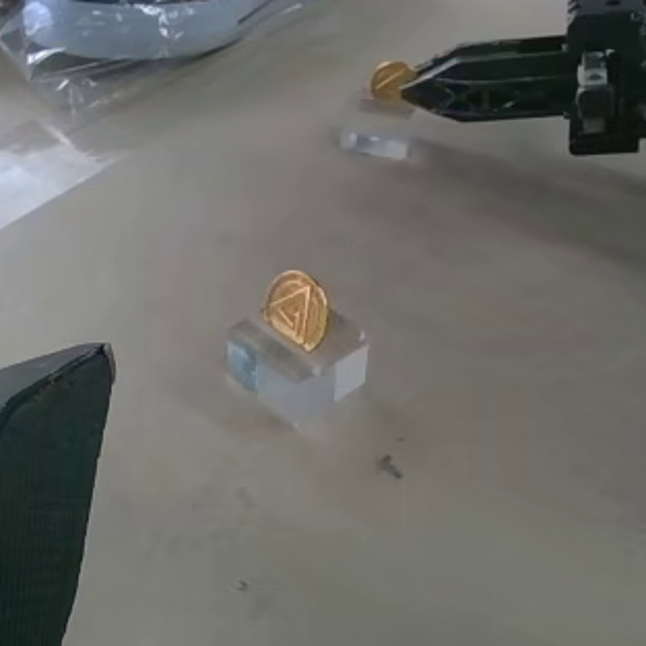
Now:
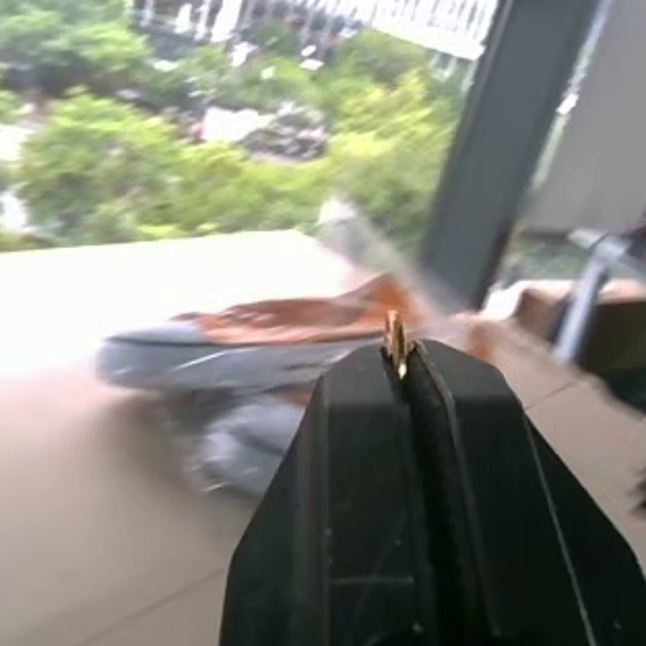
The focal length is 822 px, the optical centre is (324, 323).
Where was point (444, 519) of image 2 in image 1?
on the gripper
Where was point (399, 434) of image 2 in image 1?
on the gripper
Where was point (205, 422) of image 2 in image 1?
out of view
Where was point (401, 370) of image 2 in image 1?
on the gripper
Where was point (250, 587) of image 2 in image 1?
on the gripper
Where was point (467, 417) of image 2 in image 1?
on the gripper
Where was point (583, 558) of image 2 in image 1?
on the gripper
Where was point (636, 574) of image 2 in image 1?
on the gripper
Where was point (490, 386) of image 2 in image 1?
on the gripper
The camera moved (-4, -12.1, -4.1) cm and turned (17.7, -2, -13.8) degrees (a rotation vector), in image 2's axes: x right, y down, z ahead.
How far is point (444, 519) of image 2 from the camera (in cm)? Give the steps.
Match in image 1: it moves with the camera, so can't triangulate
Estimated depth ≈ 6.7 cm
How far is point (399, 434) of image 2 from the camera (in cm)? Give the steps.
Match in image 1: it moves with the camera, so can't triangulate
Estimated depth ≈ 7.4 cm
